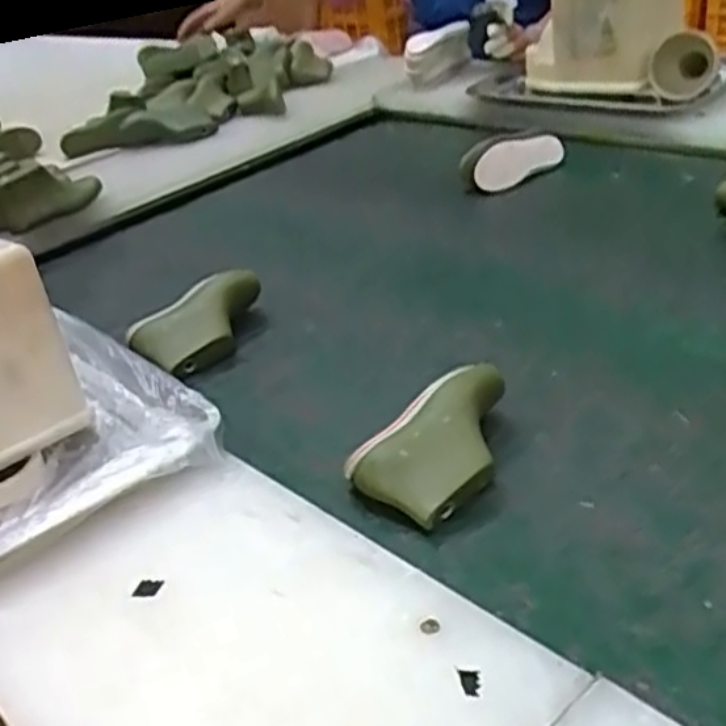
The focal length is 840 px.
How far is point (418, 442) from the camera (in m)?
0.64
